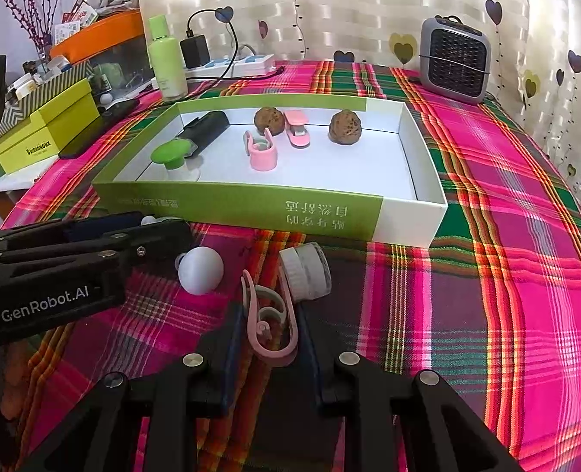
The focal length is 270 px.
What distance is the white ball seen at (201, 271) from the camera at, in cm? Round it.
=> I'd estimate 13cm.
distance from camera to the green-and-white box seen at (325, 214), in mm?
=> Approximately 144mm.
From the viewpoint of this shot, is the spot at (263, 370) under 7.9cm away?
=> Nope
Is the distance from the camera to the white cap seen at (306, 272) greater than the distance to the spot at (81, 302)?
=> Yep
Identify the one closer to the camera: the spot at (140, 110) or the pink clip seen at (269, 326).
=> The pink clip seen at (269, 326) is nearer the lens.
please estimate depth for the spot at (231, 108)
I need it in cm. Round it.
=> 25cm or so.
